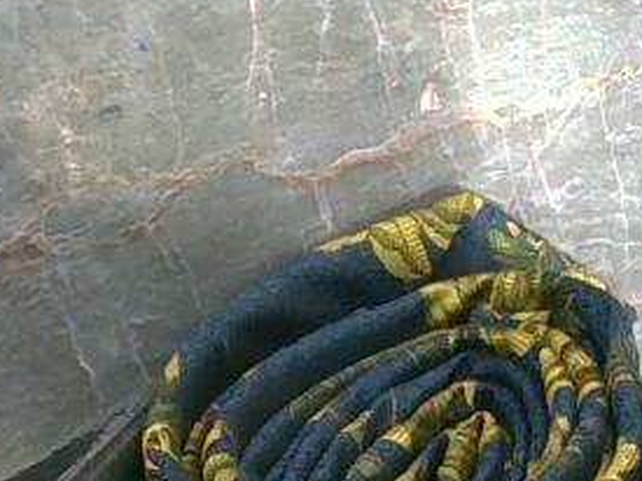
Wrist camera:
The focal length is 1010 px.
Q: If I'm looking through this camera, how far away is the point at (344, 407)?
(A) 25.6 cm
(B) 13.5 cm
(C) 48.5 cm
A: B
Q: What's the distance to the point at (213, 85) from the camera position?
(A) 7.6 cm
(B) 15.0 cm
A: B
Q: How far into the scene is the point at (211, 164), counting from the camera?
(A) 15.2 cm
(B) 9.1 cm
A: A
